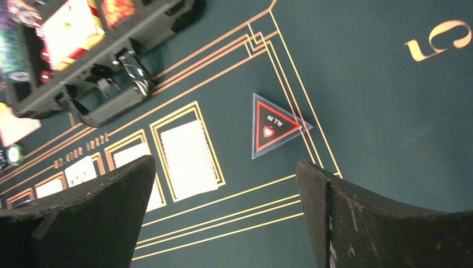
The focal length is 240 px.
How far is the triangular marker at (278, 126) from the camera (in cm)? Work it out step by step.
True size ≈ 6.2 cm
Edge pixels: (253, 126), (312, 126)
Size in the image = 312 - 253 = 59 px
Distance from the camera = focal length * true size / size in the image = 240 * 6.2 / 59 = 25.2 cm
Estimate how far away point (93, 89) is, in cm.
36.1
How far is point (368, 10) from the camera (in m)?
0.229
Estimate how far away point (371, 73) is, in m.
0.227
